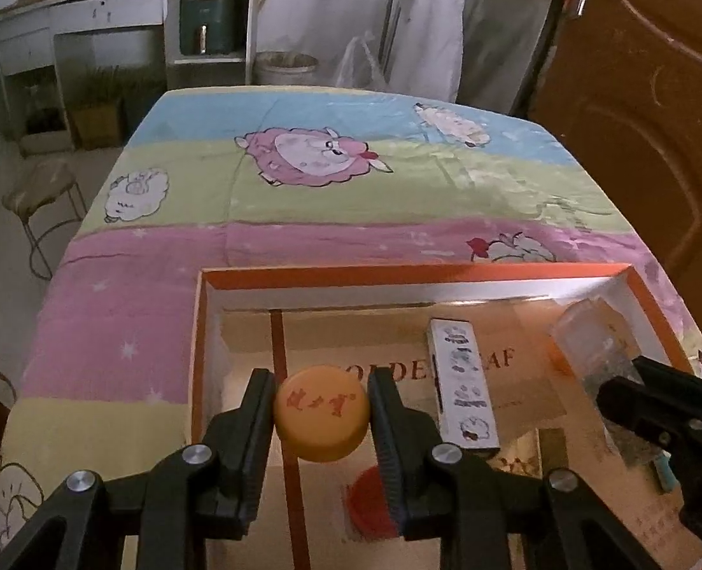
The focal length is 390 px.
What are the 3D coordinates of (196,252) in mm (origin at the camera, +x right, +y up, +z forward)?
(-96, 20, 229)

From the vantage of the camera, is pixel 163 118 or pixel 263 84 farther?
pixel 263 84

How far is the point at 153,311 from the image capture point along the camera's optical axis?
0.194 metres

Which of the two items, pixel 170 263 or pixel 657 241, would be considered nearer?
pixel 170 263

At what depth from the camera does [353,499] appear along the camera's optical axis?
0.132m

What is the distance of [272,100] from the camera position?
0.401 metres

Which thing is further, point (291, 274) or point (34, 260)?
point (34, 260)

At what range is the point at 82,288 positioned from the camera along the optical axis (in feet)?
0.633

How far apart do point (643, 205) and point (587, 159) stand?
21.0 centimetres

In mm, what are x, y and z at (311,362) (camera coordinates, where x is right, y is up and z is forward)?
(-19, -38, 189)

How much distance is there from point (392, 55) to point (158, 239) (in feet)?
4.633

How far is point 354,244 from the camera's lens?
0.256 m

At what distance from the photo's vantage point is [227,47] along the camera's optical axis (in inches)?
50.16

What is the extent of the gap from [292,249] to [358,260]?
0.137ft

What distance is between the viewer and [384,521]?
12.9 cm

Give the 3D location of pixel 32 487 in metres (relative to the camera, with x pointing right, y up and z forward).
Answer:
(-0.141, -0.093, 0.114)

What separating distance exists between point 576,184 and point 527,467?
14.40 inches

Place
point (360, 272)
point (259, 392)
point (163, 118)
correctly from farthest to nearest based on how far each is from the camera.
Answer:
point (163, 118) → point (360, 272) → point (259, 392)

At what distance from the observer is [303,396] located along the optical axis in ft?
0.358

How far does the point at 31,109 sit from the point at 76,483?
6.558 ft

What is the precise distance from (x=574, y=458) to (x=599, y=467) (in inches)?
0.81

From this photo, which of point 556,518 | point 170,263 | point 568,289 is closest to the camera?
point 556,518

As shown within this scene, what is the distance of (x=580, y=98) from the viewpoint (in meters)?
0.748
